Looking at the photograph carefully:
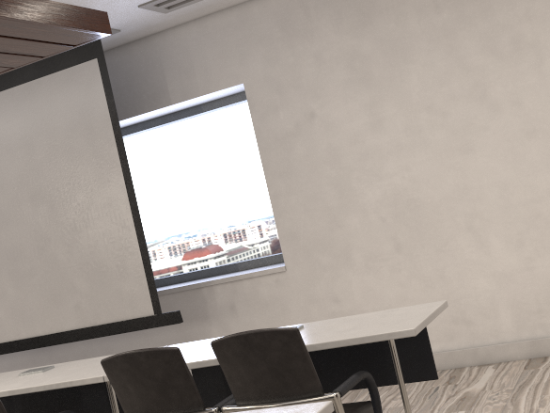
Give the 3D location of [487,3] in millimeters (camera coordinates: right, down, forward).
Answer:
(1419, -1357, 5529)

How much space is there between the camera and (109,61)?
6.79m

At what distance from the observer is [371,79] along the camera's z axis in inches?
232

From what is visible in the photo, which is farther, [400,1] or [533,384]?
[400,1]

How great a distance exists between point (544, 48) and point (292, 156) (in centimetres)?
193

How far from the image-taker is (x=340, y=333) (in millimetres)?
3533

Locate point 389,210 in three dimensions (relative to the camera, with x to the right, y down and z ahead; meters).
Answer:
(0.82, 0.03, 5.94)

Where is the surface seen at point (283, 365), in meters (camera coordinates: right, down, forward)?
(0.03, 0.59, 3.12)

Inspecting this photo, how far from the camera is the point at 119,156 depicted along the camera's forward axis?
6080 millimetres

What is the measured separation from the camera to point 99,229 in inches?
244

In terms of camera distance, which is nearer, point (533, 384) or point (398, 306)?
point (533, 384)

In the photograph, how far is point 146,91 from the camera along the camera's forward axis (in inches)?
263

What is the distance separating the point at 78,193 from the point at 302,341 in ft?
11.8

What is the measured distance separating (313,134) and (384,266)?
1.09m

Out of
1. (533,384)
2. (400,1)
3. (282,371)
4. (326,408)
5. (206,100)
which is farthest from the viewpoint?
(206,100)

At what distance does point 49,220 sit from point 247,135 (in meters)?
1.71

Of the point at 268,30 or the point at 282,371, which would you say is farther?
the point at 268,30

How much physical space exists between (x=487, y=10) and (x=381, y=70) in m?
0.82

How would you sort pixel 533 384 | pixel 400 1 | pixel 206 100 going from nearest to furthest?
pixel 533 384
pixel 400 1
pixel 206 100

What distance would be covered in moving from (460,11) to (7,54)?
2986mm

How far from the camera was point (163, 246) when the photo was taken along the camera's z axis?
23.8 ft

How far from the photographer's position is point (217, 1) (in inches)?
238

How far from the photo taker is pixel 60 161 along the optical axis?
630cm
